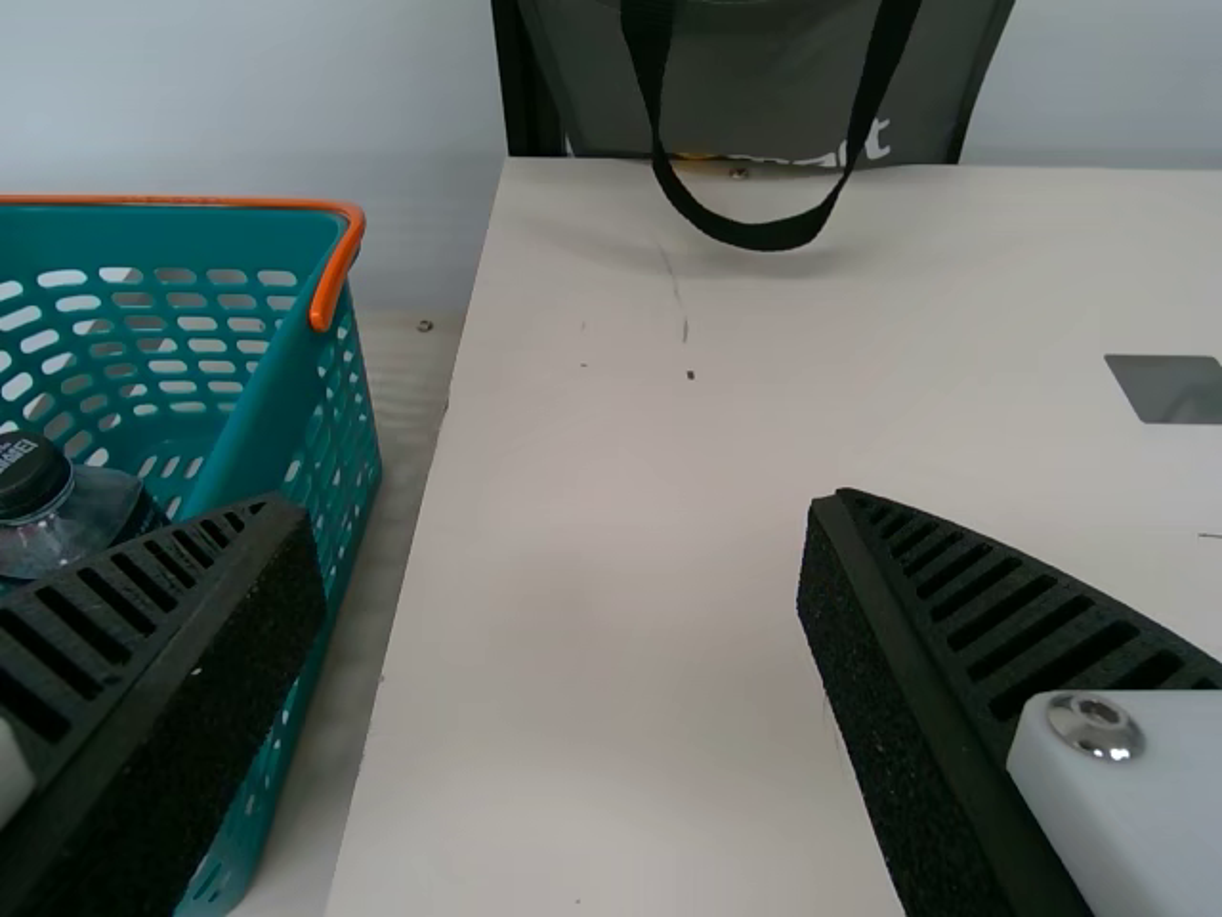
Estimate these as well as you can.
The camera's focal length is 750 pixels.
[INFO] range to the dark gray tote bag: 40.9 centimeters
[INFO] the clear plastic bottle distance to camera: 34.1 centimeters
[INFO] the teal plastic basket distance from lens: 50.6 centimeters
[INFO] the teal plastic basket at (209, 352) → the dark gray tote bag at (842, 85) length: 43.6 centimeters
